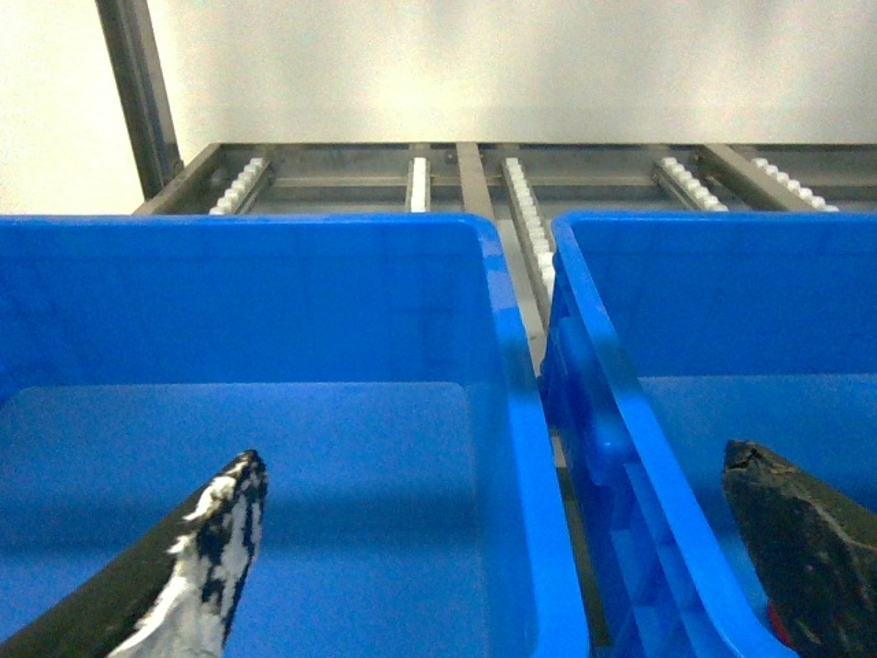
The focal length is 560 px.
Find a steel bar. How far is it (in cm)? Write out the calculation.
Position in the image: (126, 23)
Edges: (120, 100), (164, 90)
Size in the image = √((164 - 120)² + (100 - 90)²) = 45 px
Actual size ≈ 6.1 cm
Distance from the camera = focal length · actual size / size in the image = 560 · 6.1 / 45 = 75.9 cm
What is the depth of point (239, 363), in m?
0.465
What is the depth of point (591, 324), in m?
0.303
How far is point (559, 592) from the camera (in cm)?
18.1
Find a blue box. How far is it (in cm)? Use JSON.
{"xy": [351, 348], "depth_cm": 45.7}
